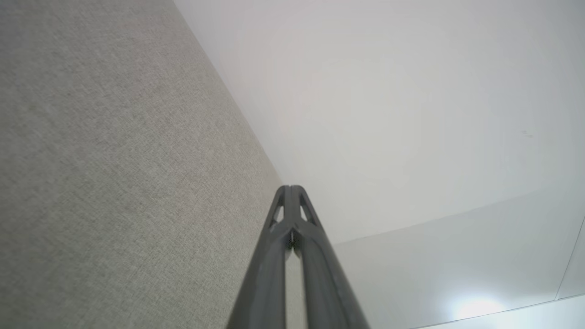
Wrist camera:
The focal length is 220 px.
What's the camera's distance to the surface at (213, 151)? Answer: ~278 millimetres
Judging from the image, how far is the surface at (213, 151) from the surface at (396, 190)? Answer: ~589 millimetres
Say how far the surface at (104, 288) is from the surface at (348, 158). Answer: ~584 millimetres
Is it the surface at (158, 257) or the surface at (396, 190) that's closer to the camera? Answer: the surface at (158, 257)
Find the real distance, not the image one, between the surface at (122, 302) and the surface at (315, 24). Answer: ~525 millimetres
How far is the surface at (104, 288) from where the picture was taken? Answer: ~135 millimetres
